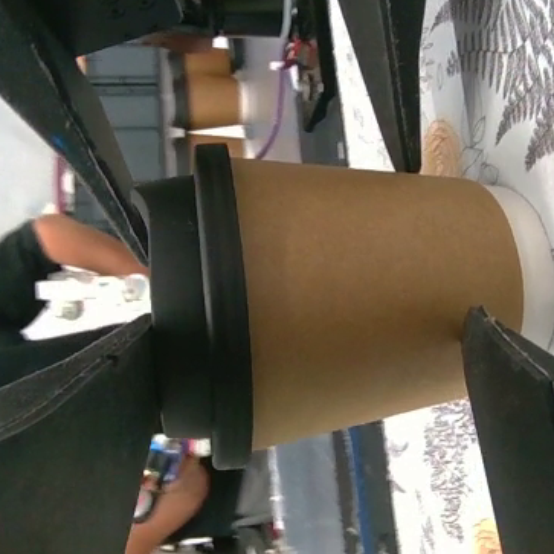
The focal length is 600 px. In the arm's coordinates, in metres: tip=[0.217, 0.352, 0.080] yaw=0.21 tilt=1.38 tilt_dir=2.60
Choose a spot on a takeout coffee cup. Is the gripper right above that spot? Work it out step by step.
Takeout coffee cup: pixel (344, 277)
Where the gripper would land: (535, 311)
Offset right in the picture ≈ 0.009 m, ignoring height (the point only appears left of the landing spot because of the viewpoint)
Offset up in the picture ≈ 0.013 m
Picture right, in the arm's axes = (cos(yaw), sin(yaw)) = (cos(0.21), sin(0.21)) = (0.978, 0.208)
Picture up, in the arm's axes = (-sin(yaw), cos(yaw)) = (-0.208, 0.978)
Move = offset right × picture right + offset up × picture up = 0.009 × (0.978, 0.208) + 0.013 × (-0.208, 0.978) = (0.006, 0.015) m
New position = tip + move = (0.217, 0.352) + (0.006, 0.015) = (0.223, 0.367) m
Distance to move = √(0.006² + 0.015²) = 0.016 m
Lined up (within 0.02 m)? 0.016 < 0.02, so yes
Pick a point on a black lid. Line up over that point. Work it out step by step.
Black lid: pixel (222, 254)
Where the gripper would land: (535, 311)
Offset right in the picture ≈ 0.009 m, ignoring height (the point only appears left of the landing spot because of the viewpoint)
Offset up in the picture ≈ 0.019 m
Picture right, in the arm's axes = (cos(yaw), sin(yaw)) = (cos(0.21), sin(0.21)) = (0.978, 0.208)
Picture up, in the arm's axes = (-sin(yaw), cos(yaw)) = (-0.208, 0.978)
Move = offset right × picture right + offset up × picture up = 0.009 × (0.978, 0.208) + 0.019 × (-0.208, 0.978) = (0.005, 0.020) m
New position = tip + move = (0.217, 0.352) + (0.005, 0.020) = (0.222, 0.372) m
Distance to move = √(0.005² + 0.020²) = 0.021 m
Already lined up (within 0.02 m)? 0.021 ≥ 0.02, so no
